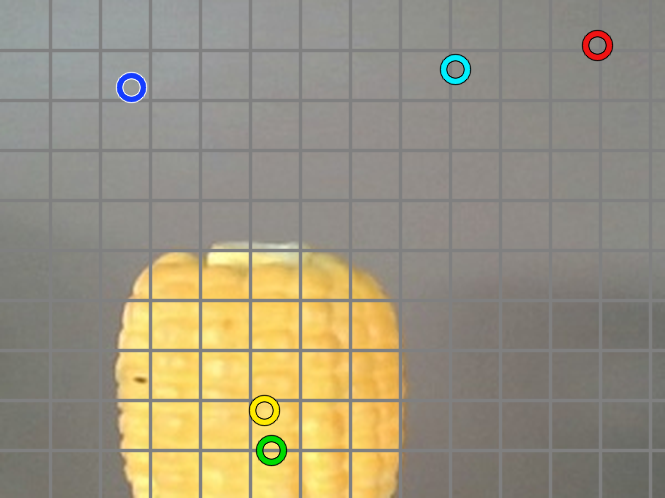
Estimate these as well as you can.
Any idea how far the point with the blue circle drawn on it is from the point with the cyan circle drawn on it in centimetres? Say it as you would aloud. fourteen centimetres
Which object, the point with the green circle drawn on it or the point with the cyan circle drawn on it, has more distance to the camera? the point with the cyan circle drawn on it
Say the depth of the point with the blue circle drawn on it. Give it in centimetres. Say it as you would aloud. thirty-nine centimetres
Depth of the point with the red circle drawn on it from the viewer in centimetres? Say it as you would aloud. thirty-six centimetres
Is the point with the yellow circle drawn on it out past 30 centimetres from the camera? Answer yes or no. no
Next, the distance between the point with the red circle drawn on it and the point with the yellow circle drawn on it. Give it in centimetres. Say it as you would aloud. twenty-eight centimetres
